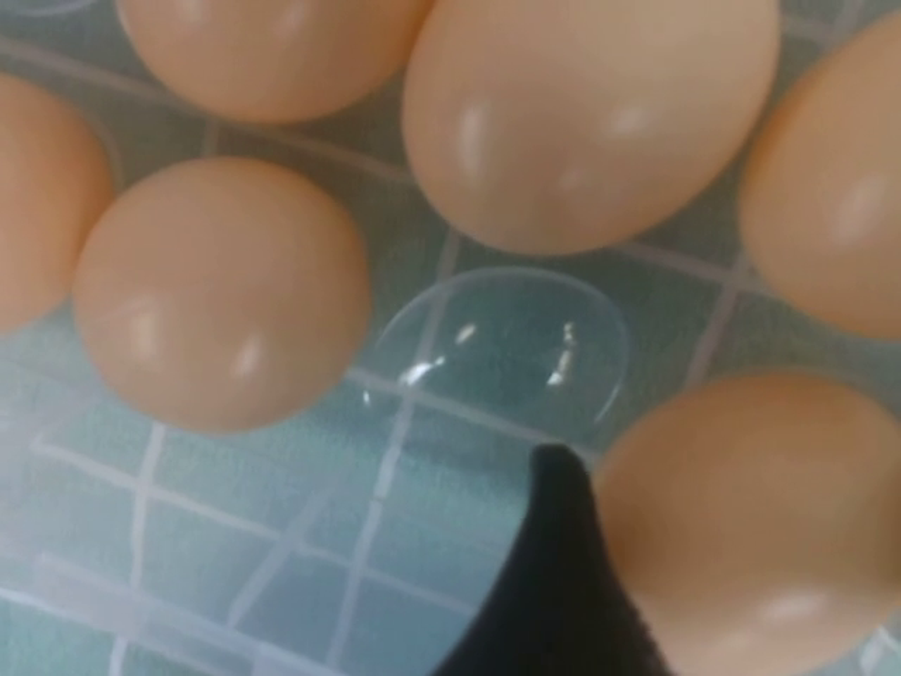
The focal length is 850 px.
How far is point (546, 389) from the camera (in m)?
0.155
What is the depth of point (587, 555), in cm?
8.4
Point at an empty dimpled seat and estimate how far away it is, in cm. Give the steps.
Position in the image: (499, 345)
Endpoints: (391, 319), (625, 376)
Apparent span = sqrt((625 - 391)^2 + (376 - 319)^2) = 241 px
Physical span: about 4.4 cm
Distance from the camera = focal length * physical span / apparent span = 850 * 4.4 / 241 = 15.5 cm
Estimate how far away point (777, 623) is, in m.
0.113
